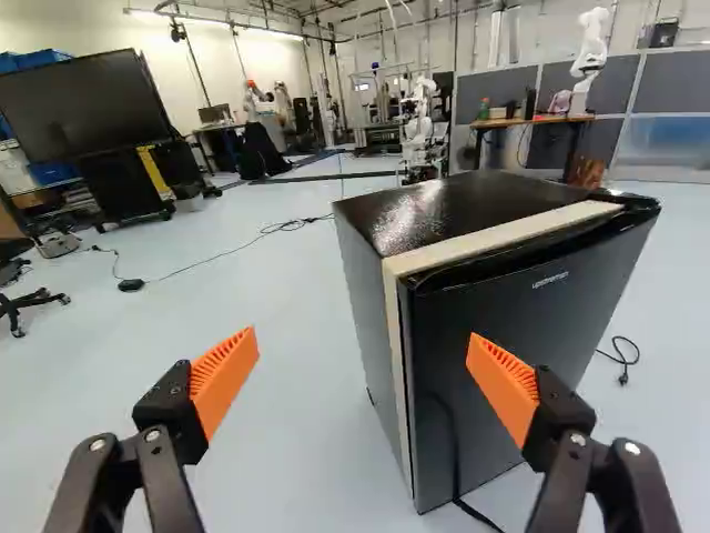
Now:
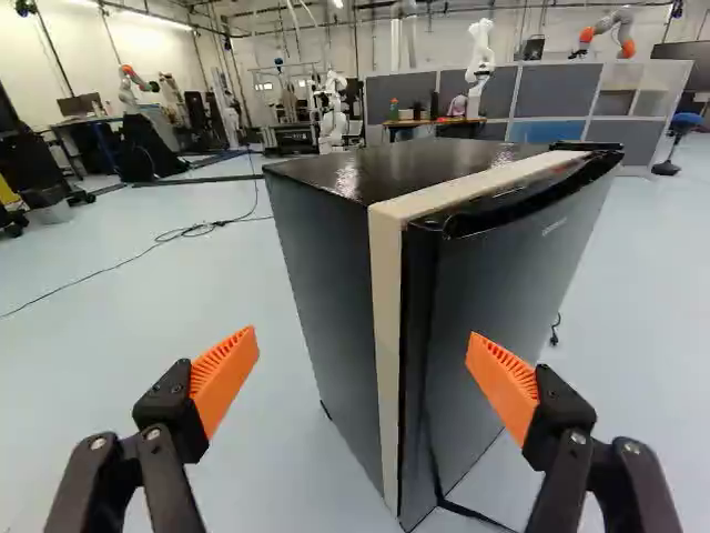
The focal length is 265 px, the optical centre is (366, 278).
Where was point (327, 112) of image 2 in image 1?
[412, 119]
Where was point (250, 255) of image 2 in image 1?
[329, 251]
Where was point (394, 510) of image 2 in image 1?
[410, 494]
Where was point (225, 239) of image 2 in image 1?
[312, 235]
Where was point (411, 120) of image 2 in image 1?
[502, 119]
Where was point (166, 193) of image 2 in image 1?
[272, 190]
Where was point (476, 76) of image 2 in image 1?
[582, 71]
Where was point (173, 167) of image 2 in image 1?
[279, 166]
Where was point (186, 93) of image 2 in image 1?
[295, 100]
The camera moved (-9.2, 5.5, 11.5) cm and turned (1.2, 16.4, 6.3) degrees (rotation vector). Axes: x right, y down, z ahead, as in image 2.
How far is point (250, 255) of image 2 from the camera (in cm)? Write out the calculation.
Match in image 1: (329, 251)
Lens distortion: small
Without the rotation = (329, 251) rotated by (-1.2, -16.4, -6.3) degrees = (244, 264)
Parallax in y = 264 - 255 = 9 px, too small to triangulate
Estimated depth: about 195.8 cm
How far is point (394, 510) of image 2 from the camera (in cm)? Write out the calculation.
Match in image 1: (410, 494)
Lens distortion: small
Without the rotation = (410, 494) rotated by (-1.2, -16.4, -6.3) degrees = (358, 497)
Parallax in x = 358 - 394 = -36 px
Pixels from centre = 358 - 366 = -8 px
Depth = (focal length * move right - pixels from centre * move ahead) / parallax = (265 * (-9.2) - (-8) * 11.5) / (-36) = (-2438 - (-92)) / (-36) = -2346 / (-36) = 65.2 cm
